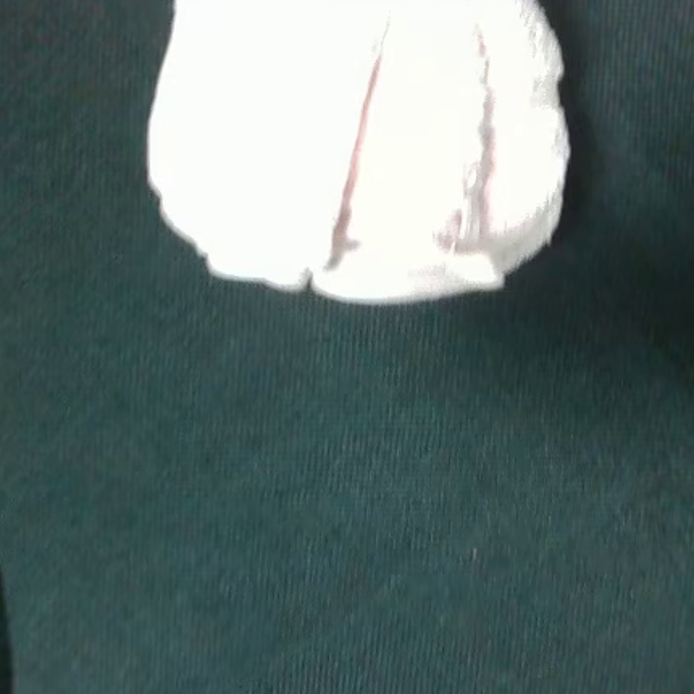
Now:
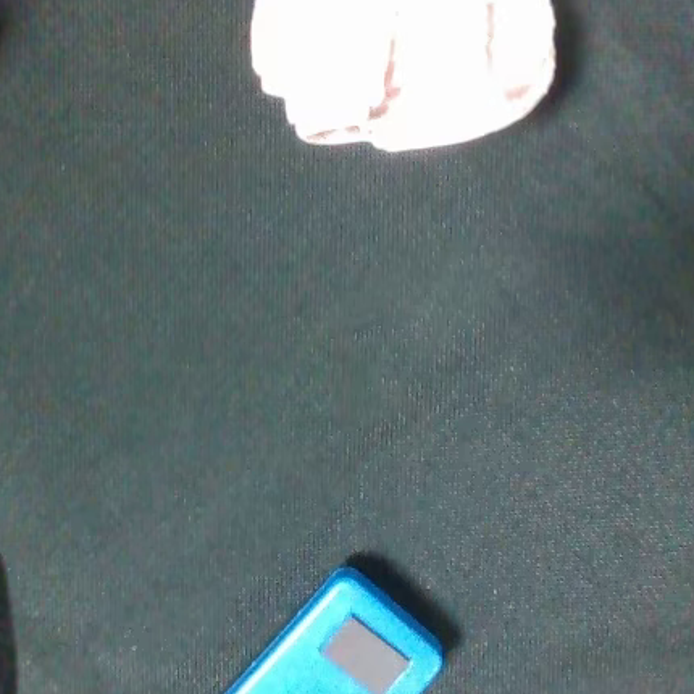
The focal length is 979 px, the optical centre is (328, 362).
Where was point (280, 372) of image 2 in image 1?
[176, 542]
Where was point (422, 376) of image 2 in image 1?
[359, 556]
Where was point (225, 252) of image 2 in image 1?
[110, 386]
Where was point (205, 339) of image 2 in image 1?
[79, 496]
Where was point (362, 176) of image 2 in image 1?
[297, 299]
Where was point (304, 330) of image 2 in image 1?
[211, 490]
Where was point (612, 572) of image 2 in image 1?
out of view
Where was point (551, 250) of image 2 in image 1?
[533, 409]
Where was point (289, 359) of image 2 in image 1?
[190, 526]
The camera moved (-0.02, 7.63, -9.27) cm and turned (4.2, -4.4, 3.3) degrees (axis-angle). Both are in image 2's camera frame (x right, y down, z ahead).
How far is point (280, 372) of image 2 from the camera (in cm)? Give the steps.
In image 1: (176, 542)
Lens distortion: small
Corrected for the turn = (176, 542) rotated by (-4.2, 4.4, -3.3) degrees = (263, 622)
Shift in y = 622 - 372 = 250 px
Pixels from centre = 622 - 362 = 260 px
Depth = (focal length * move down - pixels from centre * move ahead) / shift = (979 * 7.63 - 260 * (-9.27)) / 250 = (7469.77 - (-2410.2)) / 250 = 9879.97 / 250 = 39.5 cm
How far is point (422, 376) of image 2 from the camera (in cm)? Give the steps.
In image 1: (359, 556)
Lens distortion: small
Corrected for the turn = (359, 556) rotated by (-4.2, 4.4, -3.3) degrees = (449, 629)
Shift in y = 629 - 376 = 253 px
Pixels from centre = 629 - 362 = 267 px
Depth = (focal length * move down - pixels from centre * move ahead) / shift = (979 * 7.63 - 267 * (-9.27)) / 253 = (7469.77 - (-2475.09)) / 253 = 9944.86 / 253 = 39.3 cm
